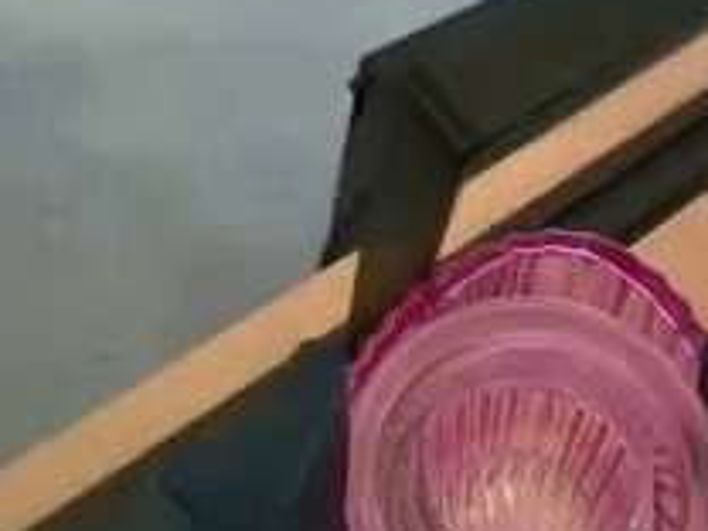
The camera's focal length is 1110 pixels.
is point (502, 519) behind point (158, 416) depth-wise
(Y/N)
N.
is point (267, 148) more distant from the lens than the ribbed pink vase at (529, 471)
(Y/N)
Y.
Looking at this photo, is point (699, 274) or point (682, 512) farther from where the picture was taken?
Point (699, 274).
Point (226, 205) and point (284, 433): which of them is farther from the lens?
Point (226, 205).
What's the 3D distance point (267, 148) to the ribbed pink vase at (529, 471) (centimeters)?
115.2 cm.
